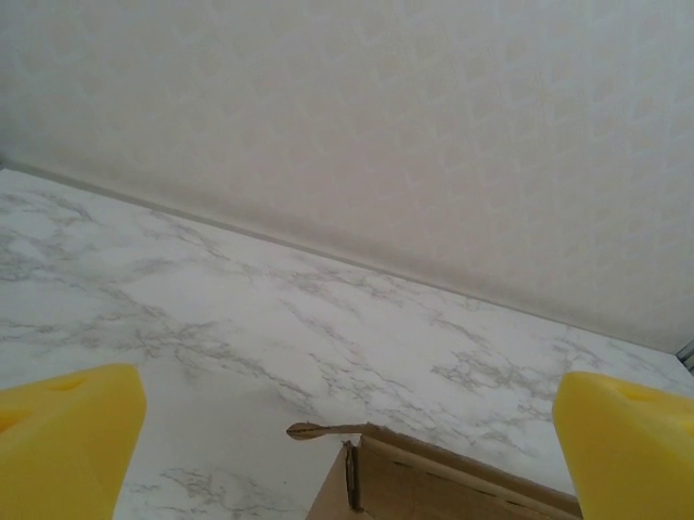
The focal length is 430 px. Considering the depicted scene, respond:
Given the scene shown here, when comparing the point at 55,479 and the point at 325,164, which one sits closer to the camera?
the point at 55,479

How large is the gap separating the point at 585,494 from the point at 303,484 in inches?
12.29

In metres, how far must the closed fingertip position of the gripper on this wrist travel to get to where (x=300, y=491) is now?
0.300

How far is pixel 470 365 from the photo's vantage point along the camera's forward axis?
21.52 inches

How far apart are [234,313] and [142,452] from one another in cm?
17.3

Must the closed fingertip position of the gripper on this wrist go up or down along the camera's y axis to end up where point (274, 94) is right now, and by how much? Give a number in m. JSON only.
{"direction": "up", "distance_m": 0.225}

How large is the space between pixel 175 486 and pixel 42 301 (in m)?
0.217

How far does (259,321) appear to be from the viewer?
47.3 centimetres

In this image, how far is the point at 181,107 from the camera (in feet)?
1.688

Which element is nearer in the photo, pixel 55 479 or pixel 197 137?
pixel 55 479

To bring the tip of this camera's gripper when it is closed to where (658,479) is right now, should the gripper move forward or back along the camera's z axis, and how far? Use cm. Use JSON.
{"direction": "back", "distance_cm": 3.1}

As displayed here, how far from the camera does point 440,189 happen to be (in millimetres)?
588

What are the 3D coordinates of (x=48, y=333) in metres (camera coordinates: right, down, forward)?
(-0.262, 0.066, 0.370)

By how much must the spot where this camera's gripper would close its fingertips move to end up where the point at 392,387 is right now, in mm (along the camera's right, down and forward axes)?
(50, 113, 374)

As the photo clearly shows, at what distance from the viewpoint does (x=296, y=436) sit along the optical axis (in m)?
0.381

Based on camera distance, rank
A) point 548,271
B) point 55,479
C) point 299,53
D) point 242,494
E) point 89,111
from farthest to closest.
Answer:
point 548,271 > point 89,111 > point 299,53 > point 242,494 > point 55,479

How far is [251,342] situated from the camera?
0.445 m

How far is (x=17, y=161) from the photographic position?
21.50 inches

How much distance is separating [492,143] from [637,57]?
17.9 centimetres

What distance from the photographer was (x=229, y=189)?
584 mm

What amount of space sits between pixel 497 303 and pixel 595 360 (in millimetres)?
175

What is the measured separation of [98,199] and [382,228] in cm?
38.0

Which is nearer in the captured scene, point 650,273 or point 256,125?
point 256,125

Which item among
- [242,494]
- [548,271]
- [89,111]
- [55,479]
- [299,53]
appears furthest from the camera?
[548,271]

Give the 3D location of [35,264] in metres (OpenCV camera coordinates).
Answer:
(-0.311, 0.007, 0.420)

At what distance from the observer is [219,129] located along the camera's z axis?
1.746 ft

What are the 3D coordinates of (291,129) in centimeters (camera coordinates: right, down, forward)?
(-6.8, -16.2, 53.3)
